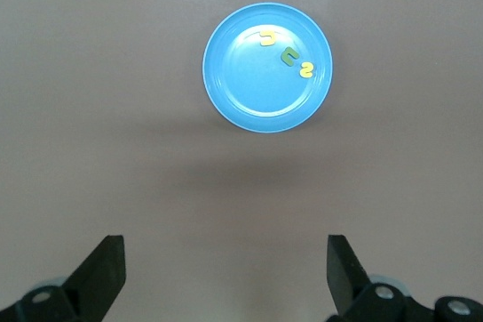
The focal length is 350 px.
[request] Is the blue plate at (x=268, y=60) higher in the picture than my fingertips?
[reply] Yes.
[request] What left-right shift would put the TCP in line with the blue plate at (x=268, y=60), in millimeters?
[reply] 41 millimeters to the right, roughly.
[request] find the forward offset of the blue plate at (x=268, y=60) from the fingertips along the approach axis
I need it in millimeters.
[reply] I'd say 385 millimeters.
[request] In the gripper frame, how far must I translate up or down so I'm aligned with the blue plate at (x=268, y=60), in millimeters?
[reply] It's 110 millimeters up.
